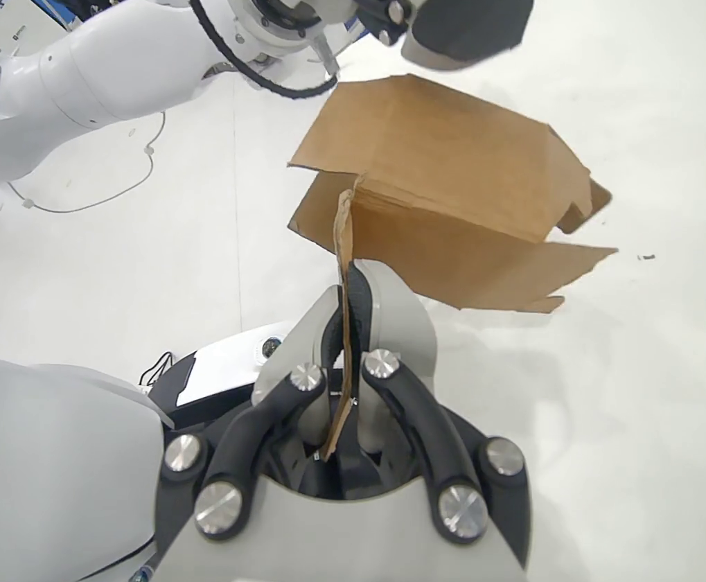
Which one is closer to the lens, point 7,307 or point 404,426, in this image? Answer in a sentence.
It's point 404,426.
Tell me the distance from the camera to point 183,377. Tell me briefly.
806 mm or so.
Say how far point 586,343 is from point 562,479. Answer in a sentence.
My estimate is 104 mm.
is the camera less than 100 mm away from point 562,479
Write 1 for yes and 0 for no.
0
